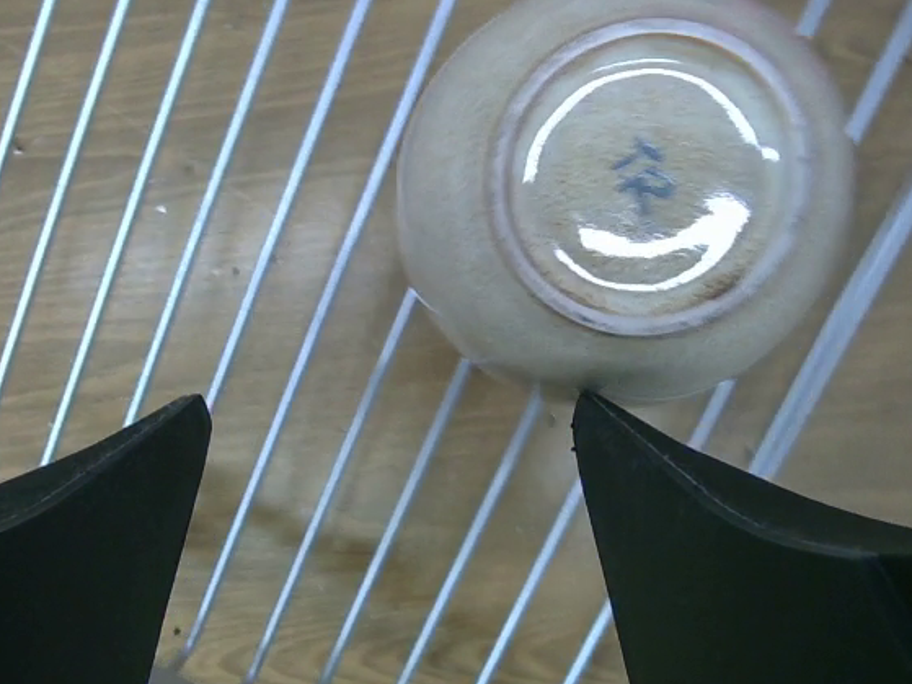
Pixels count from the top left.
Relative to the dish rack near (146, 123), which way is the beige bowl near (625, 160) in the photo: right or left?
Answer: right
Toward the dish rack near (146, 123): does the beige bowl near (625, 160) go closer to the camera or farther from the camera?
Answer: farther
